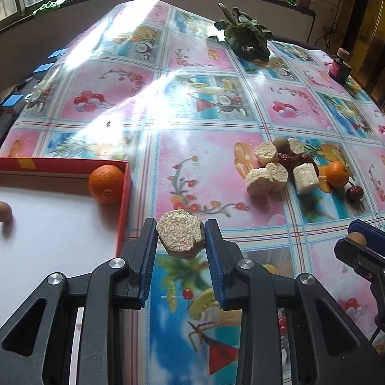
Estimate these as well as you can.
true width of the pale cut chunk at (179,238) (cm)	2.5
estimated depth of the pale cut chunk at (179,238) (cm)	10.8
